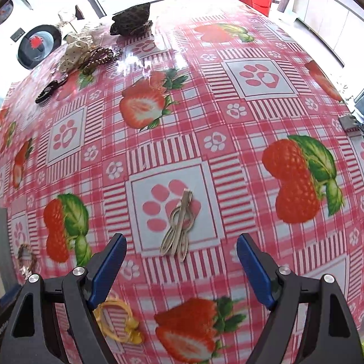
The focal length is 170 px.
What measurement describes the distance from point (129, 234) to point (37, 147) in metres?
0.216

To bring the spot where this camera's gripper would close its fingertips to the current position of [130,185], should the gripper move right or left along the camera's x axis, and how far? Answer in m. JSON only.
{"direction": "left", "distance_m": 0.048}

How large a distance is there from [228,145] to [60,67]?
1.194 ft

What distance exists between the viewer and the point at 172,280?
4.94 inches

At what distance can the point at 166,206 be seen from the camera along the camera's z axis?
141mm

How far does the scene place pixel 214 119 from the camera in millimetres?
151

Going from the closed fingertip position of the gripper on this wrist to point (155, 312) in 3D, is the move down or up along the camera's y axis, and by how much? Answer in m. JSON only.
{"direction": "down", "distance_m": 0.074}

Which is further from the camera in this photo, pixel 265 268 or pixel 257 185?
pixel 257 185

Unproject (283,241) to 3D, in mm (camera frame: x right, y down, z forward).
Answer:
(84, 48, 117)

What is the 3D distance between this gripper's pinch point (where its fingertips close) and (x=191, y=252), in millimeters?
15

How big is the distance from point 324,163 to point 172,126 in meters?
0.155

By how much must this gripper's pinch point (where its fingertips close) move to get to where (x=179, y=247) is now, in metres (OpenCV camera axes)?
(-0.003, 0.009, 0.004)

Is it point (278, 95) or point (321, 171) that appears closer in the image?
point (321, 171)

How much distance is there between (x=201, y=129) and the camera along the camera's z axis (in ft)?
0.497

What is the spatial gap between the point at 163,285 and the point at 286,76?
0.864 feet

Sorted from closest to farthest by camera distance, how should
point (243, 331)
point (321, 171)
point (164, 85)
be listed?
point (243, 331) → point (321, 171) → point (164, 85)

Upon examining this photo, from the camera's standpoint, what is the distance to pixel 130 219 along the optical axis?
0.144m

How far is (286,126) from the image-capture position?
5.46 inches

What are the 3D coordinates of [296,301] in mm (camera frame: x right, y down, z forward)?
(47, 48, 45)

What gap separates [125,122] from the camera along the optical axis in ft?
0.555

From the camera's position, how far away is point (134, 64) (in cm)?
19.4

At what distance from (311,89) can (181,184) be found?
0.201 m

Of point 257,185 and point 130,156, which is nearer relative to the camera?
point 257,185

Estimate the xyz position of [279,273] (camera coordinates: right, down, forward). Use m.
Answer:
(0.048, 0.044, 0.065)

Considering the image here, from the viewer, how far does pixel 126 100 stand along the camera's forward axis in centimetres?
17.7

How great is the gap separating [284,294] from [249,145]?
0.120 metres

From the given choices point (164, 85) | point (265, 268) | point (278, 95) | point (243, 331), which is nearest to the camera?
point (265, 268)
